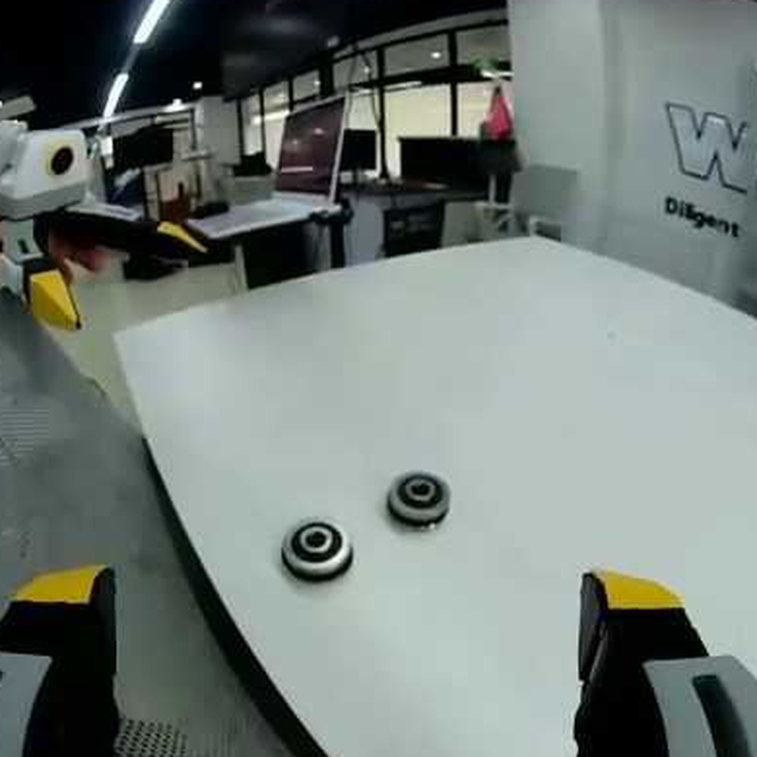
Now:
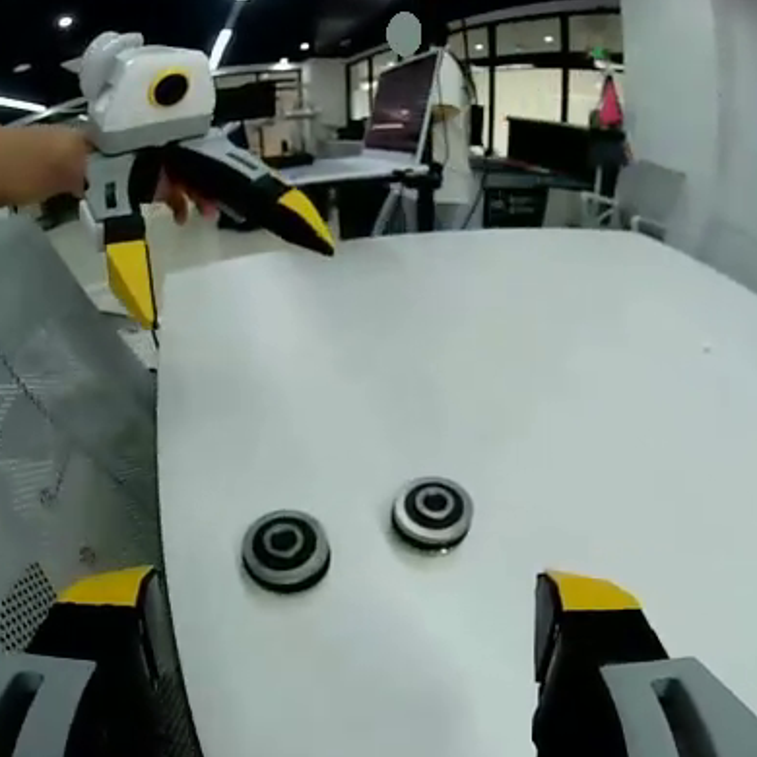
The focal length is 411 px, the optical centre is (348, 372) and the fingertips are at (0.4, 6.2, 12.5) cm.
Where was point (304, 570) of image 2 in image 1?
[337, 560]
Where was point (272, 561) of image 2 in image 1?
[311, 557]
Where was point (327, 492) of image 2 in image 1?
[329, 493]
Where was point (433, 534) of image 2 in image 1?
[424, 513]
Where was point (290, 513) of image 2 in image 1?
[314, 519]
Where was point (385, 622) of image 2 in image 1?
[407, 585]
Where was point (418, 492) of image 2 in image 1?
[406, 484]
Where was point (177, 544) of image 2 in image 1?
[216, 557]
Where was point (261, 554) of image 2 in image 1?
[300, 553]
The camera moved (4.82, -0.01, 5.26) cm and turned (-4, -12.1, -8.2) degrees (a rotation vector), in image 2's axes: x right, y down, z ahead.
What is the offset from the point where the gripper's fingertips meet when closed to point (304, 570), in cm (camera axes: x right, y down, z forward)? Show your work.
In image 1: (337, 560)
Lens distortion: large, but it mostly cancels out here
Corrected for the turn = (337, 560) rotated by (4, 12.1, 8.2) degrees = (399, 531)
Disparity in x = 399 - 304 = 95 px
Pixels from centre = 399 - 348 = 51 px
Depth = (focal length * move right - pixels from centre * move ahead) / disparity = (411 * 4.82 - 51 * 5.26) / 95 = (1981.02 - 268.26) / 95 = 1712.76 / 95 = 18.0 cm
Right of the camera ~ -2.1 cm
Down from the camera ~ 9.5 cm
From the fingertips = (right, down, depth) - fingertips = (-2.1, 9.5, 18.0) - (0.4, 6.2, 12.5) = (-2.5, 3.3, 5.5) cm
If I closed now, would that point be between the fingertips? no
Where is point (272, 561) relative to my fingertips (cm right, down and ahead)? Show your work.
In image 1: (311, 557)
Lens distortion: large, but it mostly cancels out here
Corrected for the turn = (311, 557) rotated by (4, 12.1, 8.2) degrees = (374, 522)
Disparity in x = 374 - 272 = 102 px
Pixels from centre = 374 - 348 = 26 px
Depth = (focal length * move right - pixels from centre * move ahead) / disparity = (411 * 4.82 - 26 * 5.26) / 102 = (1981.02 - 136.76) / 102 = 1844.26 / 102 = 18.1 cm
Right of the camera ~ -3.7 cm
Down from the camera ~ 9.2 cm
From the fingertips = (right, down, depth) - fingertips = (-3.7, 9.2, 18.1) - (0.4, 6.2, 12.5) = (-4.1, 3.0, 5.6) cm
If I closed now, would that point be between the fingertips? no
